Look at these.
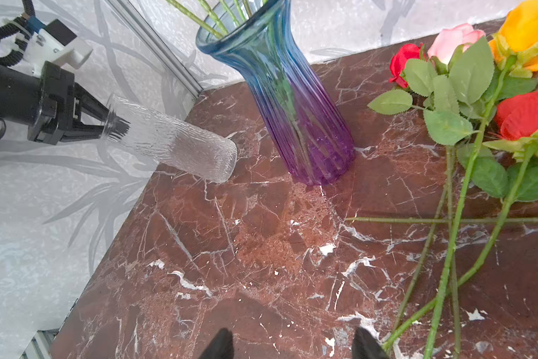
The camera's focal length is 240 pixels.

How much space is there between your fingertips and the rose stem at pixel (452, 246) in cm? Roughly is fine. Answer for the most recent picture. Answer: 19 centimetres
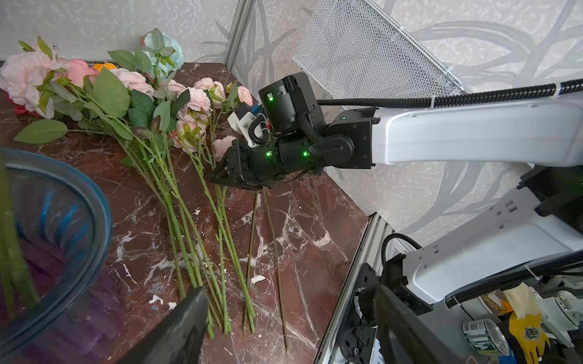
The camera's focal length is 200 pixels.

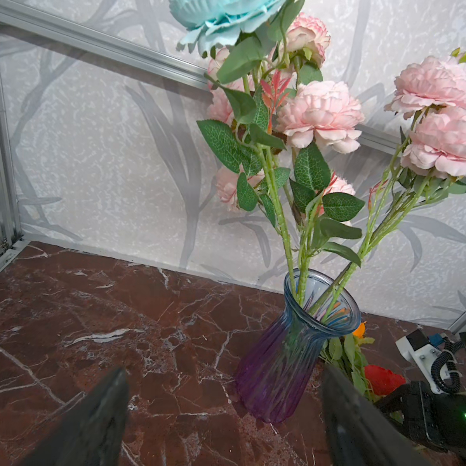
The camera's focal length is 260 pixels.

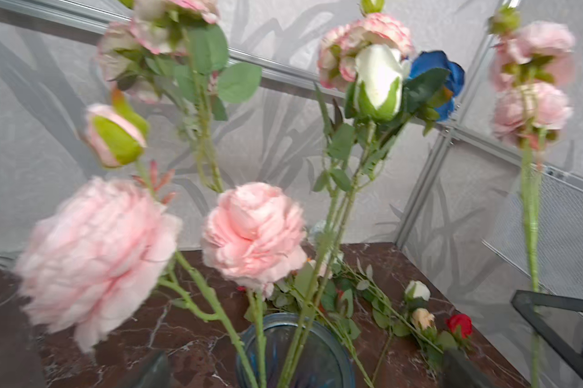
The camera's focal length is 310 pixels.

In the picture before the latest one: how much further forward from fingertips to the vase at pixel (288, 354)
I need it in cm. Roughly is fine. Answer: 18 centimetres
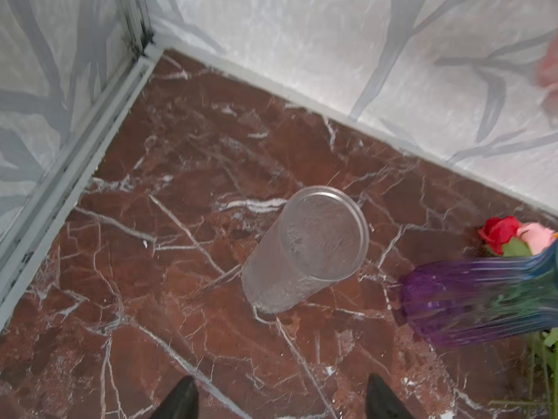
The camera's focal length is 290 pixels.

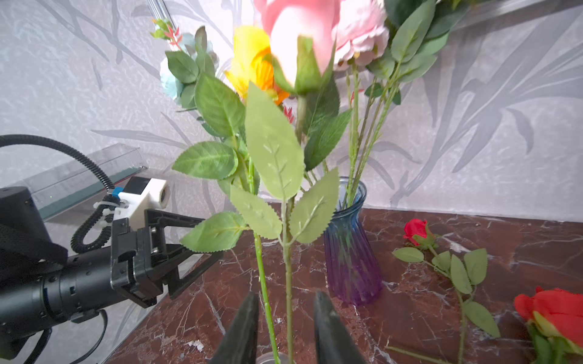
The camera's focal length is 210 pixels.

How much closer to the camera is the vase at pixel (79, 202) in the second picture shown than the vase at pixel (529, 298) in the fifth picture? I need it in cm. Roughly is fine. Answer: 14 centimetres
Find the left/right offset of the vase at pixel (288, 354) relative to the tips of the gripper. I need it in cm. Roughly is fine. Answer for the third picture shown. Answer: 9 centimetres to the right
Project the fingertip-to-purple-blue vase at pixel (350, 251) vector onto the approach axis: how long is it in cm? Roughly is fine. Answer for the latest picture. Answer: 20 centimetres
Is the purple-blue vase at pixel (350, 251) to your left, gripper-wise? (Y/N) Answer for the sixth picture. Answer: N
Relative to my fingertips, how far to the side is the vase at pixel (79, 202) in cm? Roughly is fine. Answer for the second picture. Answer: 12 centimetres to the left
